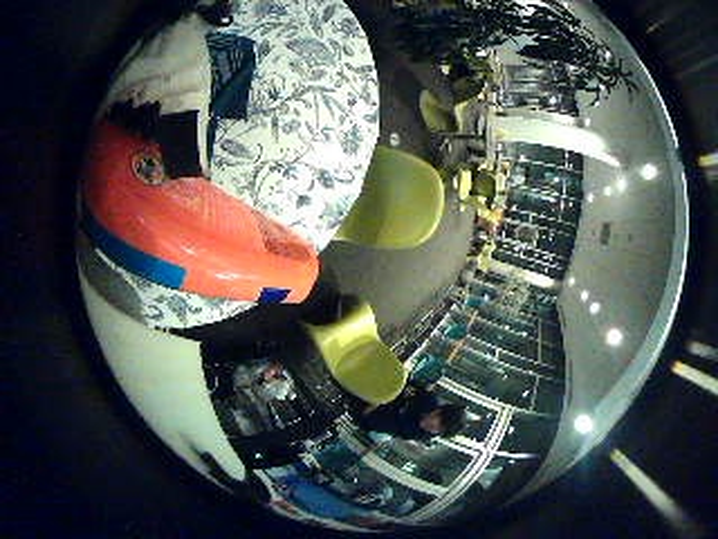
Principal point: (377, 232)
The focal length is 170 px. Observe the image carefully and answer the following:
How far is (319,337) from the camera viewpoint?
3.080 ft

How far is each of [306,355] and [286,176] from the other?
1834mm

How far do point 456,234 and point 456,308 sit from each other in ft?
7.09

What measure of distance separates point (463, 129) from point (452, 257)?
3018 millimetres

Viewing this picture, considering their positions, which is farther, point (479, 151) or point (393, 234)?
point (479, 151)

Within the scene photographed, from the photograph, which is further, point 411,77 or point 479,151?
point 479,151

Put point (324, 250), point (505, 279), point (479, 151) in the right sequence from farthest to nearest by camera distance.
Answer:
point (505, 279) → point (479, 151) → point (324, 250)

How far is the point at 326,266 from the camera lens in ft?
4.53

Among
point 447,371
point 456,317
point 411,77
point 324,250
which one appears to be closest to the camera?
point 324,250

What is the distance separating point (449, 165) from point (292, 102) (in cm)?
297.6

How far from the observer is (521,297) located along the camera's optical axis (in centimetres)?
386.0

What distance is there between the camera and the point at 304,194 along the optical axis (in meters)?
0.35

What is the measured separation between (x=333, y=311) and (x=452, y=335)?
309.1cm

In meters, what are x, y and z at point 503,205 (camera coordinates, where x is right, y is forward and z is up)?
(4.466, 5.415, 0.734)

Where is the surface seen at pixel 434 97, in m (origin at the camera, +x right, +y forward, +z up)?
(0.694, 1.900, 1.736)

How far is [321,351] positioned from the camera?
929 mm

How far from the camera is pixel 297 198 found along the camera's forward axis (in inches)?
13.44

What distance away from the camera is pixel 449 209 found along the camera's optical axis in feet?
10.45

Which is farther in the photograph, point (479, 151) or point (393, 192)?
point (479, 151)

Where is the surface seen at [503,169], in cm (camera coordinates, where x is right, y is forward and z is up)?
(389.0, 457.1, 179.7)

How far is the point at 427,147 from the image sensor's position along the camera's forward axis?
6.928ft

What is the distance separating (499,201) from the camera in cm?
496.4

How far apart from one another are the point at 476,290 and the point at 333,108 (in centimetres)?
642.0
